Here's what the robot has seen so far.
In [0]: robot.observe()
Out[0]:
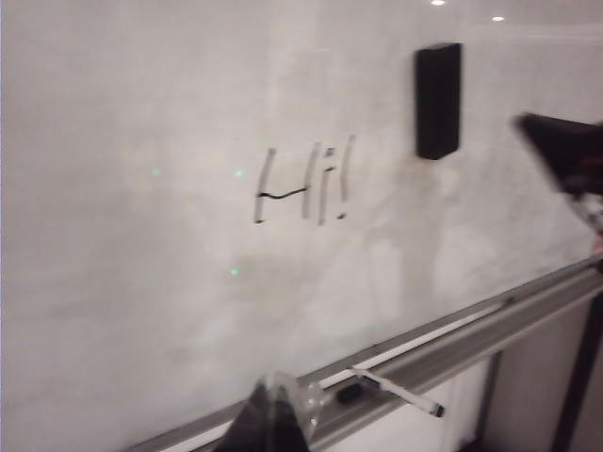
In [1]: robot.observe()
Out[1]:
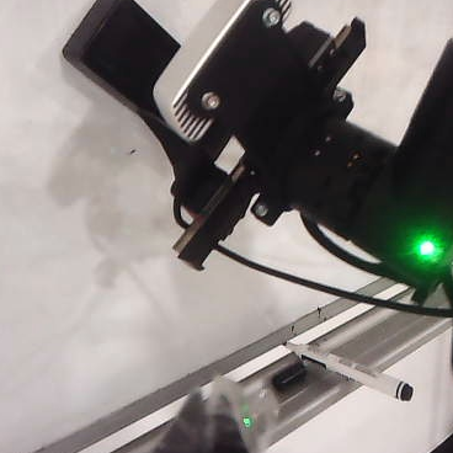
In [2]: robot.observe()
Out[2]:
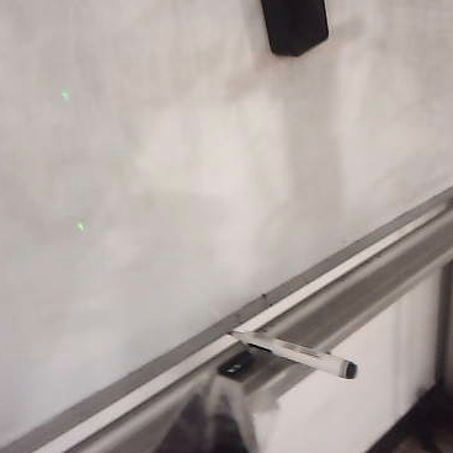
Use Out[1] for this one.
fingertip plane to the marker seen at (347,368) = 298 millimetres.
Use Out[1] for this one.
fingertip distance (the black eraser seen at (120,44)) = 281 millimetres.
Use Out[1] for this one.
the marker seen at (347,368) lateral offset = 86 millimetres right.
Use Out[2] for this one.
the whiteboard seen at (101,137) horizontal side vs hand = Left.
